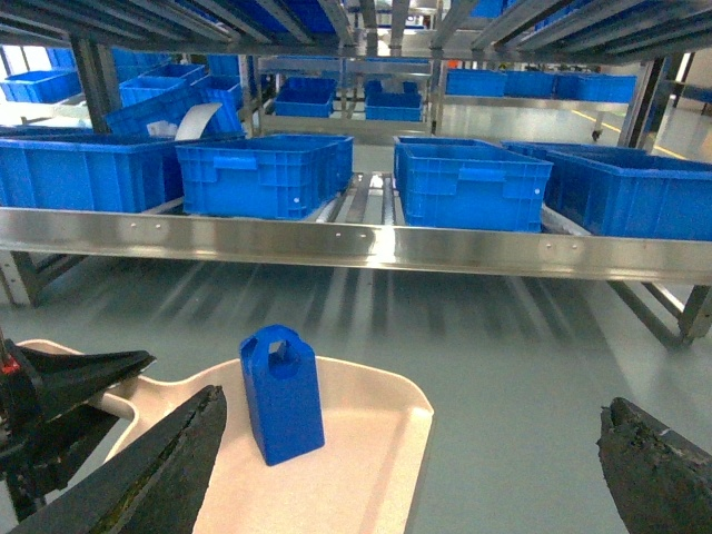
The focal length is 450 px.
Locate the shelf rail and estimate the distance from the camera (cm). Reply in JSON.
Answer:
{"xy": [356, 248], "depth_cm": 99.6}

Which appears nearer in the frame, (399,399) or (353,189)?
(399,399)

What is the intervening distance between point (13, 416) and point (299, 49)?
66.11 inches

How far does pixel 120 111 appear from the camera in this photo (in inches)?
54.98

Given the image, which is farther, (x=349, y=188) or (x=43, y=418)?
(x=349, y=188)

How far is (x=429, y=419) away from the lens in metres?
0.366

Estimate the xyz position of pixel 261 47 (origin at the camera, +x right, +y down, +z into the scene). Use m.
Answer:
(-0.387, -0.870, 1.674)

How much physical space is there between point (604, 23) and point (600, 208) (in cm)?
55.0

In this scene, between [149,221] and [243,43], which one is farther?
[243,43]

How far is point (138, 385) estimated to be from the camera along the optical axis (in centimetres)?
30.2

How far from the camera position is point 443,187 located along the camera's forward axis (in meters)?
0.996

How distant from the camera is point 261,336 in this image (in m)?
0.301

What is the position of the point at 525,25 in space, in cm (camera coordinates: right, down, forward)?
(48.0, -74.8, 130.9)

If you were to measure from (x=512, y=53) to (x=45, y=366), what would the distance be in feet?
5.792

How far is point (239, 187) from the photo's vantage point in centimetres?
105.7

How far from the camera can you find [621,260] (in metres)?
0.986

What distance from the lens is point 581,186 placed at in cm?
113.4

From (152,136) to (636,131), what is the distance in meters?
1.684

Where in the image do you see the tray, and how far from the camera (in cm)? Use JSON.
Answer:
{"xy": [367, 446], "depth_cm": 32.1}
